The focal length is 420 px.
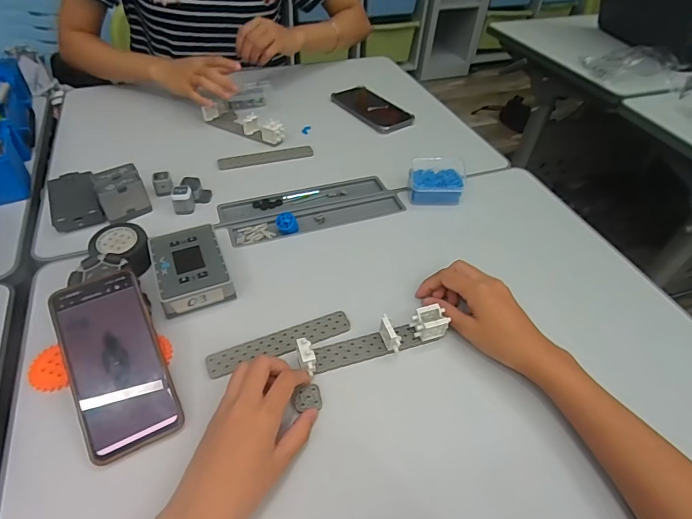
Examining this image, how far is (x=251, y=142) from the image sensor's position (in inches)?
26.76

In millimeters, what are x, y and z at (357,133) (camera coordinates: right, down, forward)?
(20, -220, 727)

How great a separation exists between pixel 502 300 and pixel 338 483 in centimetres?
22.6

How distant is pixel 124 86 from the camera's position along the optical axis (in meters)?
0.759

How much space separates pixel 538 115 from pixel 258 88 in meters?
0.793

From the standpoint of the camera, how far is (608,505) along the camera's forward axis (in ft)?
1.139

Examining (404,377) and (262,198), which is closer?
(404,377)

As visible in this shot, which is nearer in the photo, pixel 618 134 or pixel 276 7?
pixel 276 7

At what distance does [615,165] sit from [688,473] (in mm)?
1244

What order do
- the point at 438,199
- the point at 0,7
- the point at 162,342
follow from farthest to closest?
the point at 0,7
the point at 438,199
the point at 162,342

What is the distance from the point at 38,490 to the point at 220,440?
16.0 cm

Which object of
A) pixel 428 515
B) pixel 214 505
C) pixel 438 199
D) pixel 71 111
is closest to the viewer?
pixel 214 505

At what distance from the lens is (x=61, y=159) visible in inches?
24.07

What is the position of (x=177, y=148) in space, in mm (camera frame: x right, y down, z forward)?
(-268, -177, 650)

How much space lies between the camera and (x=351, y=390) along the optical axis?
1.308ft

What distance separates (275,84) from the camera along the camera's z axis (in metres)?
0.825

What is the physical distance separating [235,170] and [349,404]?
1.310ft

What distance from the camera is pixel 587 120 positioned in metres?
1.360

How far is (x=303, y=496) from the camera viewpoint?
335 millimetres

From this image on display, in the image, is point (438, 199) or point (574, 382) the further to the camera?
point (438, 199)

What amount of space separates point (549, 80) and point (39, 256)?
114.0 centimetres

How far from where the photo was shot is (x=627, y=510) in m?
0.341

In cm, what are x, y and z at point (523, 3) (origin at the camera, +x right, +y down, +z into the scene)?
(90.8, -131.4, 216.0)
